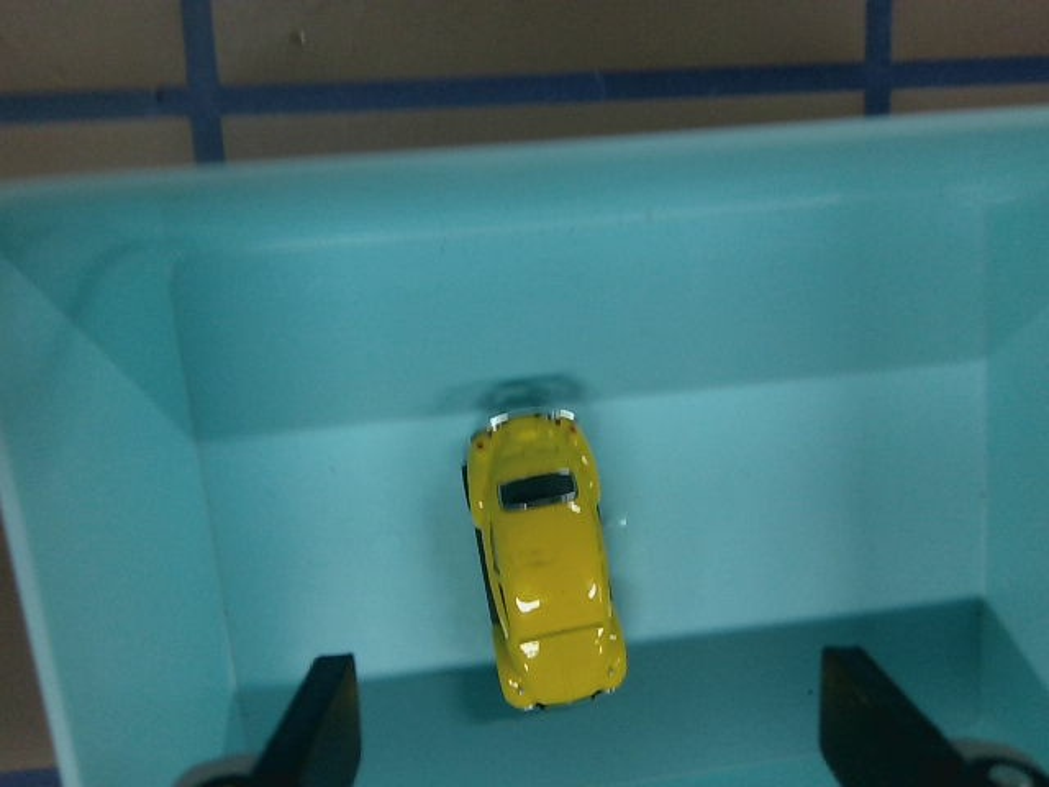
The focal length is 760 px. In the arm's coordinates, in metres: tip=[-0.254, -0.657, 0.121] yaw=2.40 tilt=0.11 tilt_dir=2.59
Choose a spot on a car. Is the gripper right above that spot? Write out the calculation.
Car: at (530, 471)
Spot straight below the gripper: (538, 553)
Offset right in the picture: about -0.002 m
Offset up in the picture: about 0.026 m
Picture right, in the arm's axes = (cos(yaw), sin(yaw)) = (cos(2.40), sin(2.40)) = (-0.737, 0.675)
Picture up, in the arm's axes = (-sin(yaw), cos(yaw)) = (-0.675, -0.737)
Move = offset right * picture right + offset up * picture up = -0.002 * (-0.737, 0.675) + 0.026 * (-0.675, -0.737) = (-0.016, -0.021) m
Target = tip + move = (-0.254, -0.657) + (-0.016, -0.021) = (-0.270, -0.678) m
Distance to move = sqrt((-0.016)^2 + (-0.021)^2) = 0.026 m
Lined up (within 0.02 m)? 0.026 >= 0.02, so no
